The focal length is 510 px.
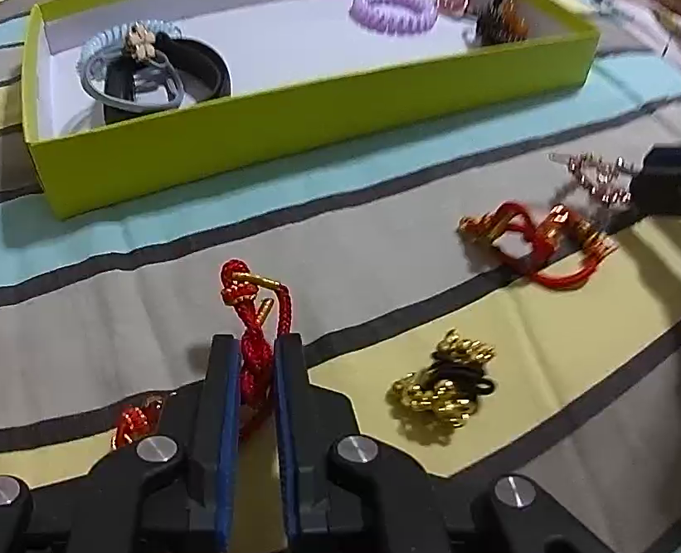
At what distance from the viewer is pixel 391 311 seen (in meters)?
0.155

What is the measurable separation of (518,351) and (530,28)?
8.71 inches

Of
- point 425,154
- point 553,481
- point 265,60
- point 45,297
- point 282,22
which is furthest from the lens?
point 282,22

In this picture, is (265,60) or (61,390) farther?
(265,60)

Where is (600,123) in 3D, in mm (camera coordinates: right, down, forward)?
(137, -73, 231)

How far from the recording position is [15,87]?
21.8 centimetres

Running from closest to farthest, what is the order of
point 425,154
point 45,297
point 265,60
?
point 45,297 < point 425,154 < point 265,60

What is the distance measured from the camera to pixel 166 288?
152 mm

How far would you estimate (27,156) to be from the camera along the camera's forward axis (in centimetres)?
18.4

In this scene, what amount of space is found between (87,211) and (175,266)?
4.4cm

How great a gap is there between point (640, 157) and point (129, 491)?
0.252m

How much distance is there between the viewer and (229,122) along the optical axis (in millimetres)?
166

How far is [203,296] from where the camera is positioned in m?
0.152

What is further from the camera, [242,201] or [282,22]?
[282,22]

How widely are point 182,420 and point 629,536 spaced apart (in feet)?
0.402

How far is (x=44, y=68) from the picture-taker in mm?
207

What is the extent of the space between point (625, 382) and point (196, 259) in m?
0.145

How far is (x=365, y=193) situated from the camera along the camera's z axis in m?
0.185

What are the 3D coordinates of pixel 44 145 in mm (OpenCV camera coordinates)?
(-93, -40, 138)

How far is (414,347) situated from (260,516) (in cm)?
6.4

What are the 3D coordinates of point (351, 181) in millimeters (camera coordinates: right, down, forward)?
(4, -35, 189)

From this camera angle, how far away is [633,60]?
28.0 cm

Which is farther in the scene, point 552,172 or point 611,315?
point 552,172
